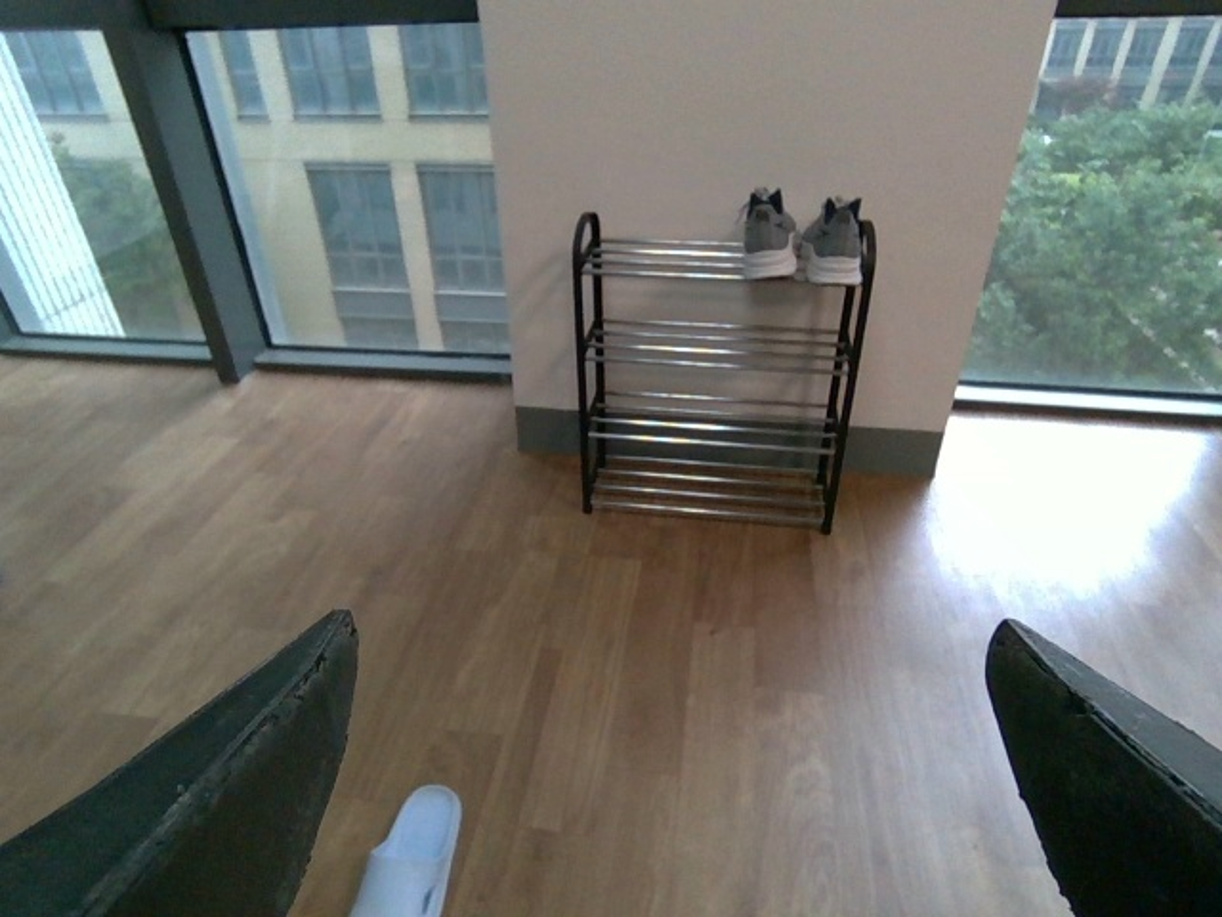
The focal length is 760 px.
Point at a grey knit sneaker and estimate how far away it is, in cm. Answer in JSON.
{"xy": [770, 230], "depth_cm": 120.4}
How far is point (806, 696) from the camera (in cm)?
105.3
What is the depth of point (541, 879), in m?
0.844
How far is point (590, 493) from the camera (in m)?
1.405
